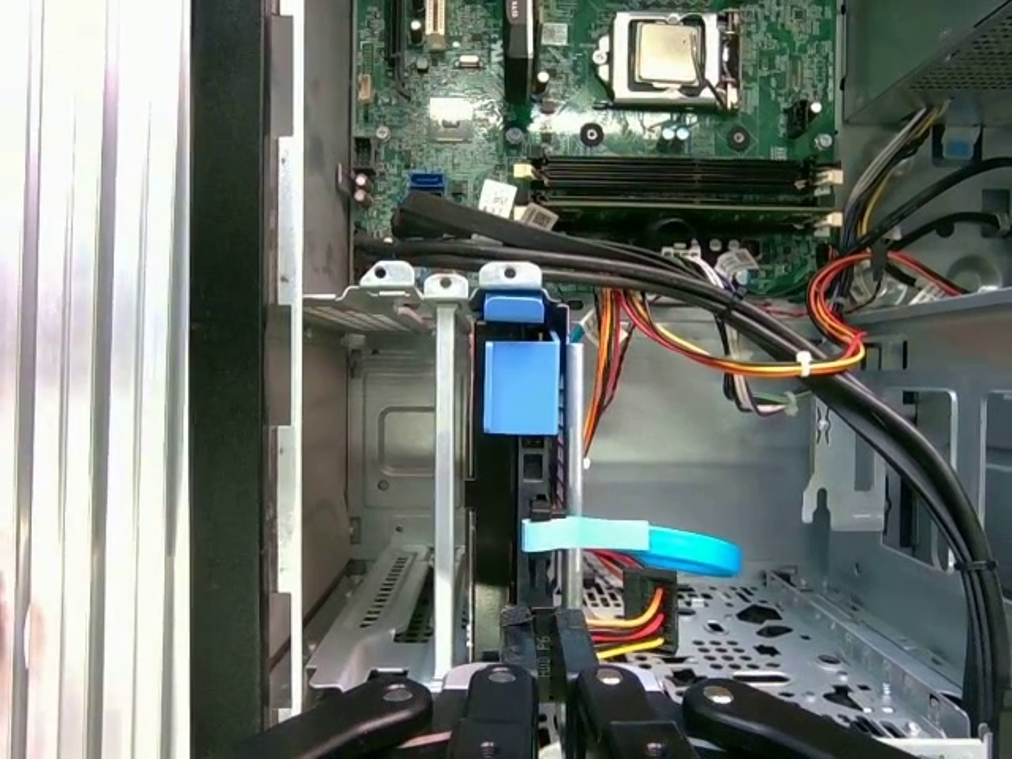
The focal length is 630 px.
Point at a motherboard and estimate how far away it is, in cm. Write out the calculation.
Pixel: (644, 122)
Edge pixels: (354, 135), (833, 149)
Size in pixels = √((833 - 354)² + (149 - 135)²) = 479 px
True size ≈ 24.6 cm
Depth = focal length · true size / size in pixels = 630 · 24.6 / 479 = 32.4 cm
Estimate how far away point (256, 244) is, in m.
0.158
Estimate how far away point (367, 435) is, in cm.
33.2
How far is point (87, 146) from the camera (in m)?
0.332
